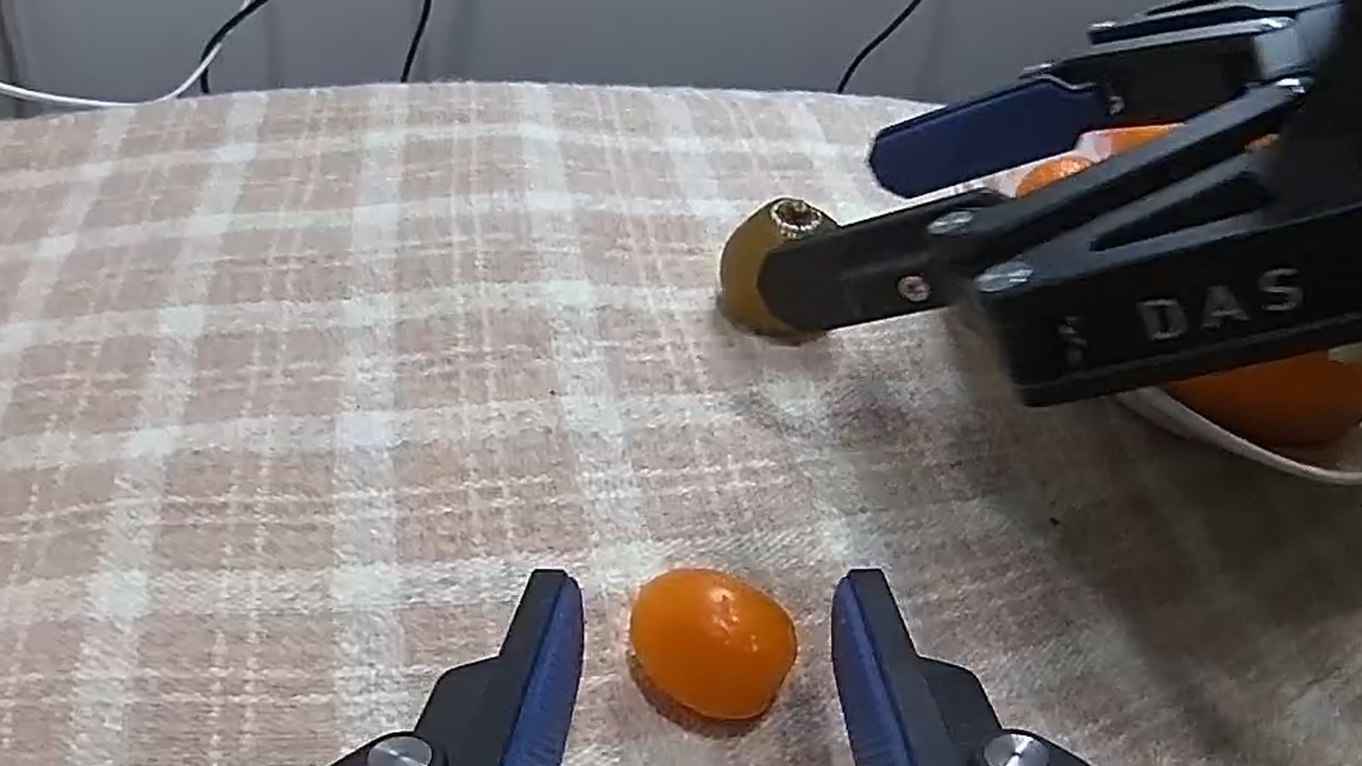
I'm about to grab the kumquat. How wide is it?
around 3 cm
How far does the camera sit from the kumquat?
around 13 cm
